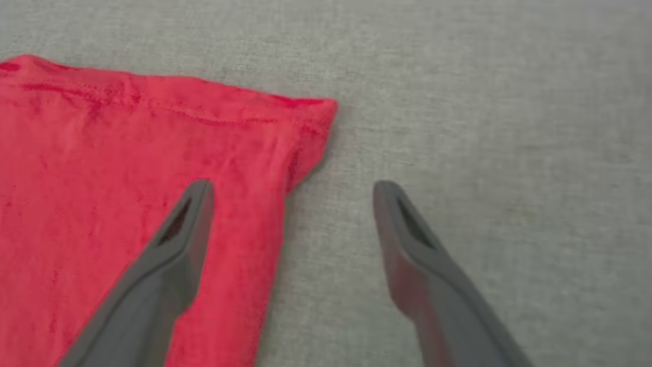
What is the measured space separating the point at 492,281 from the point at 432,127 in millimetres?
64

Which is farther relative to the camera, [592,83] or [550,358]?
[592,83]

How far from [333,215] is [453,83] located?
0.262 feet

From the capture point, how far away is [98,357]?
0.194 feet

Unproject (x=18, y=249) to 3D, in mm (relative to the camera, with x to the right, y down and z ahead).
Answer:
(-130, 28, 159)

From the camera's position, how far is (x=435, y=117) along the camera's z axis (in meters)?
0.17

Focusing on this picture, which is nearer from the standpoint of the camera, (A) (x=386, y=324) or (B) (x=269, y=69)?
(A) (x=386, y=324)

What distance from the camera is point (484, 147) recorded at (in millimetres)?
169

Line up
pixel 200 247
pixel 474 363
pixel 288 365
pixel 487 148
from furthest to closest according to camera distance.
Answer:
pixel 487 148 → pixel 288 365 → pixel 200 247 → pixel 474 363

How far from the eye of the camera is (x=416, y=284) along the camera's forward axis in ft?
0.28

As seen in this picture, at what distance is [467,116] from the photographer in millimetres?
175

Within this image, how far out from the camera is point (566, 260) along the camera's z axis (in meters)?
0.15

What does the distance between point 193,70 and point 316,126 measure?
69mm

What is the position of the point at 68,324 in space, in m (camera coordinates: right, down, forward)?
(-0.099, 0.055, 0.148)

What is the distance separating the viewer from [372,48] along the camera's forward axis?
190mm

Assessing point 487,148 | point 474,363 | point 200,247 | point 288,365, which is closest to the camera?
point 474,363

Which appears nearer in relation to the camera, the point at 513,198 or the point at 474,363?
the point at 474,363

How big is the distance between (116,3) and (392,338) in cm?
21.5

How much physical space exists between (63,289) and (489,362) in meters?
0.16

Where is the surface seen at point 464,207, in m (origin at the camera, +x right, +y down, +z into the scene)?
(0.052, 0.009, 0.160)

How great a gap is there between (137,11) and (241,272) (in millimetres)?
153

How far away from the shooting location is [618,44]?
0.19m

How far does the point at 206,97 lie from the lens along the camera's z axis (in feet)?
0.58
